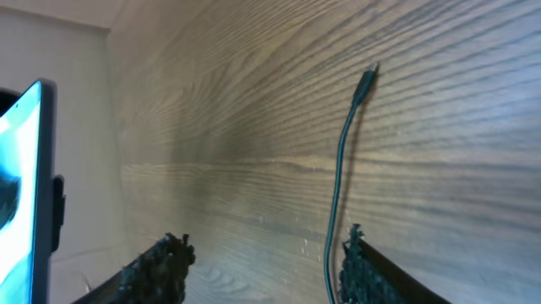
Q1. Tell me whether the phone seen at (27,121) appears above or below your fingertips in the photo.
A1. Above

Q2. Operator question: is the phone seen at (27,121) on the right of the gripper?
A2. No

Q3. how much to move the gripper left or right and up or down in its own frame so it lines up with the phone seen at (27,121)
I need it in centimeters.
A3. 13.9 centimeters left, 2.2 centimeters up

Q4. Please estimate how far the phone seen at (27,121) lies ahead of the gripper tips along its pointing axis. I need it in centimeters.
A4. 7.6 centimeters

